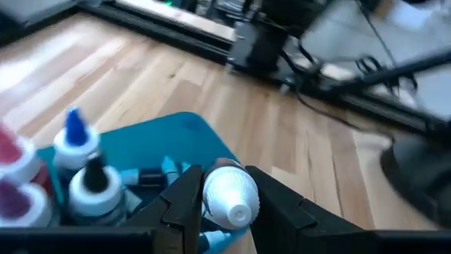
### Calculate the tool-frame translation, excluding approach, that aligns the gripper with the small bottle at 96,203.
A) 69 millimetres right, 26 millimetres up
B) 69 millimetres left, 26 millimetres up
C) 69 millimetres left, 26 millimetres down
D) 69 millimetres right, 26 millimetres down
C

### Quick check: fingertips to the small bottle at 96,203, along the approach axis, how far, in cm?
1.9 centimetres

